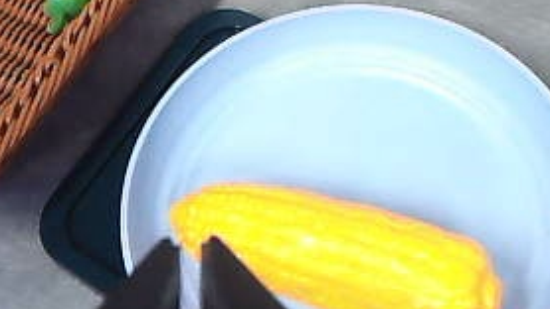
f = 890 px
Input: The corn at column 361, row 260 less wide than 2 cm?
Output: No
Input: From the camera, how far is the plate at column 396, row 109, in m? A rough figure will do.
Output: 0.42 m
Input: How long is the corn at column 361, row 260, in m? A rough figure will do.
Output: 0.14 m
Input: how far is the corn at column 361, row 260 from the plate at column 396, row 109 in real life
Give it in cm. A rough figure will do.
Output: 10 cm
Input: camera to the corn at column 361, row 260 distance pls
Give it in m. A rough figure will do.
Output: 0.35 m
